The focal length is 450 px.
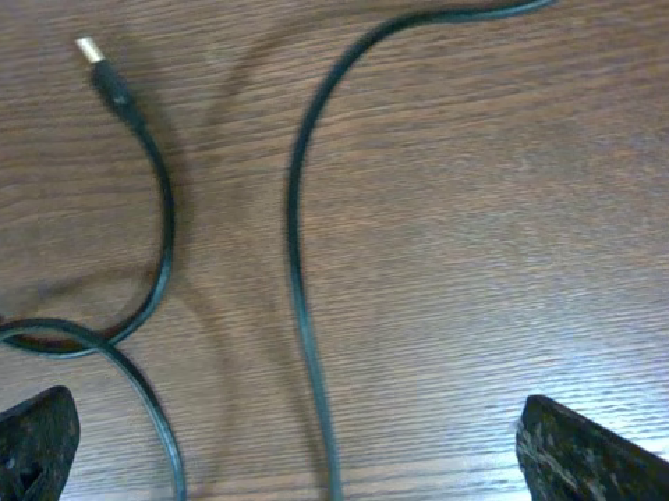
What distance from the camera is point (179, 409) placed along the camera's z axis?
19.6 cm

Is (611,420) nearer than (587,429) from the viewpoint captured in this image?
No

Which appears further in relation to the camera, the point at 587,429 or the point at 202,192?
the point at 202,192

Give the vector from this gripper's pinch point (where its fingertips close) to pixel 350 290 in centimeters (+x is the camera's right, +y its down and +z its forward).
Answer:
(1.4, -1.7, 10.3)

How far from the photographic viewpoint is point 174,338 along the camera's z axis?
195mm

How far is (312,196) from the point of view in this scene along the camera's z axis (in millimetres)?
197

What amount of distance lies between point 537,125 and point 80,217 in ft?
0.668

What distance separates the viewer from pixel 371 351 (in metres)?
0.198

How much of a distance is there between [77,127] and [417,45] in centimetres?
15.4

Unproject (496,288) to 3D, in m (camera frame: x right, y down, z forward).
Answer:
(0.069, 0.016, 0.200)

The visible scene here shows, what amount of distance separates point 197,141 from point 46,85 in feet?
0.240

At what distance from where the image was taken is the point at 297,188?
0.643ft

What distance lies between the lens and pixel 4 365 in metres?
0.192

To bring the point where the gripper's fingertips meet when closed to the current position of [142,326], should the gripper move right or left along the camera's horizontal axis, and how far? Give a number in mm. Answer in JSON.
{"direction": "left", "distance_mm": 78}

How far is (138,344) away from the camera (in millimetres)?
195

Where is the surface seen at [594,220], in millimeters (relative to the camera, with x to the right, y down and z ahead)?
(111, -13, 201)

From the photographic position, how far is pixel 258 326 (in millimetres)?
196

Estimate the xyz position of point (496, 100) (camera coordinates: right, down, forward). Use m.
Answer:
(0.069, -0.064, 0.199)

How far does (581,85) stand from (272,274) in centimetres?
15.6

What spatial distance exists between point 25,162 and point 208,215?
0.086 meters

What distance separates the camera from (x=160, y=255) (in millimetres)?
193

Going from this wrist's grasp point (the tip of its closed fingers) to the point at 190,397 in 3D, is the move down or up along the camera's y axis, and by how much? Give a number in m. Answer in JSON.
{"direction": "down", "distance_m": 0.031}

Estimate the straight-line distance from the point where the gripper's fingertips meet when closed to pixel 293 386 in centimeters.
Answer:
10.6

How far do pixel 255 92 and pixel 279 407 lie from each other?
5.44 inches

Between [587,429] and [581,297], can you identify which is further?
[581,297]
